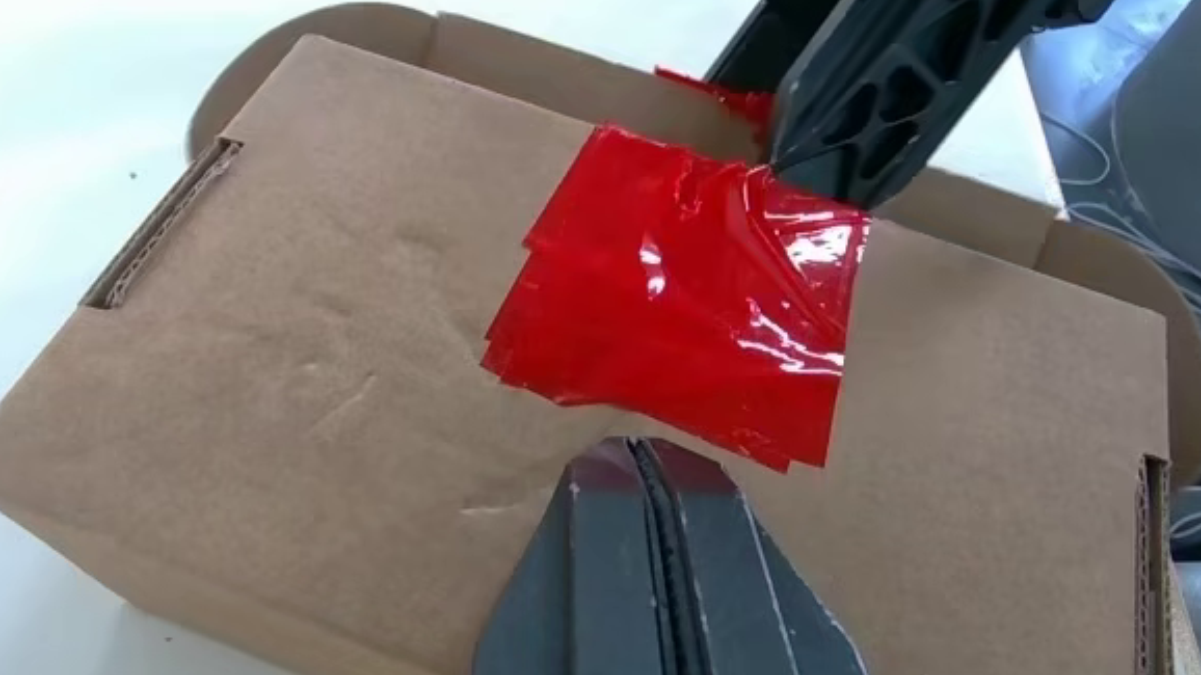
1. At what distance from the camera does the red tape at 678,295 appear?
4.6 inches
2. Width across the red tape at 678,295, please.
1.9 inches
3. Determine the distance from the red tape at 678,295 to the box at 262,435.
2.3 inches
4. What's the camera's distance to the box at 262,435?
4.1 inches
